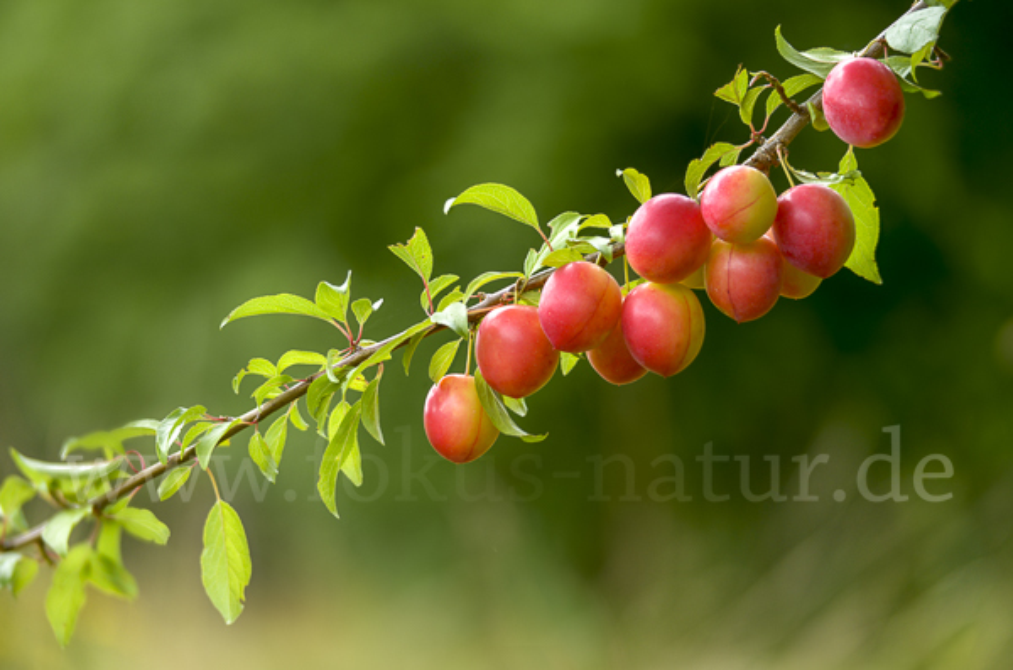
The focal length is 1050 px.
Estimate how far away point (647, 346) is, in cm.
31.7
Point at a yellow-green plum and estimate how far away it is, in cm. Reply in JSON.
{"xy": [662, 326], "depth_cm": 31.6}
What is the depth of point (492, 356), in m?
0.33
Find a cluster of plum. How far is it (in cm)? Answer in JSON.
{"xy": [674, 265], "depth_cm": 30.9}
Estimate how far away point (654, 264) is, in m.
0.31
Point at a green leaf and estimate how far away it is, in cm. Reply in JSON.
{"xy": [861, 221], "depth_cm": 36.6}
